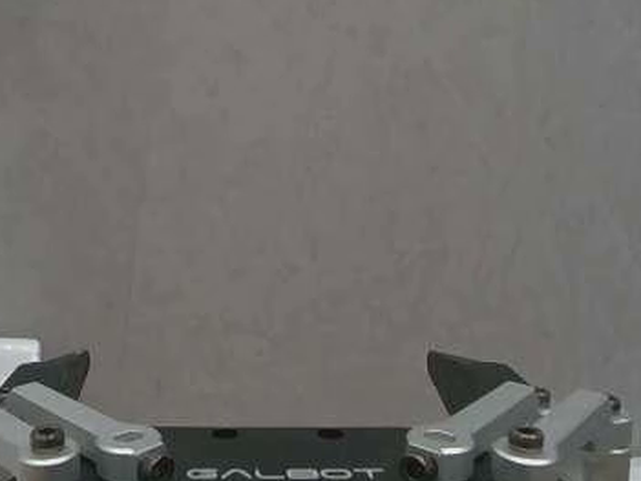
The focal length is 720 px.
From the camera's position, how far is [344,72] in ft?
2.431

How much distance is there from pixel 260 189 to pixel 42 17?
0.271 meters

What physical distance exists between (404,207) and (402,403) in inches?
9.16

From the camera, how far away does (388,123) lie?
0.774m

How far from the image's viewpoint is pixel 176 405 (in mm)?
746

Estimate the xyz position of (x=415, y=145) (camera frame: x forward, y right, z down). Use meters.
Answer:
(0.793, 0.102, -0.105)

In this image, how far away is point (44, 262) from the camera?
65.7 centimetres

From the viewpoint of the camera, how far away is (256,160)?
72.3 centimetres

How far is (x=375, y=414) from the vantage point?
849mm

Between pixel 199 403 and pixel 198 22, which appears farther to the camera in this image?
pixel 199 403

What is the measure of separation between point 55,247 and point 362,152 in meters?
0.334

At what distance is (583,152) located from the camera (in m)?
0.886

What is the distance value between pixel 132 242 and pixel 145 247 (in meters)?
0.014

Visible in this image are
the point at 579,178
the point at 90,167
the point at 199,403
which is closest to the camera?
the point at 90,167

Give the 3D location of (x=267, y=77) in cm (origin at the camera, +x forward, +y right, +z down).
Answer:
(70.9, -5.4, -16.5)

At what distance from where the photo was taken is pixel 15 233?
640 mm

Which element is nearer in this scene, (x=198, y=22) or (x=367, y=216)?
(x=198, y=22)

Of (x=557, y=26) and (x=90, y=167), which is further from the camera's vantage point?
(x=557, y=26)

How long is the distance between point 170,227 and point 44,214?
0.408ft

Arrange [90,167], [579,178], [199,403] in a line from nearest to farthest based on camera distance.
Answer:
1. [90,167]
2. [199,403]
3. [579,178]

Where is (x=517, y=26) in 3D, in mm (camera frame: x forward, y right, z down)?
(813, 218, -240)

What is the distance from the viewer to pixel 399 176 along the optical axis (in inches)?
31.23

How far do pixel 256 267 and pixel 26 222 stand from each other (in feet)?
0.786
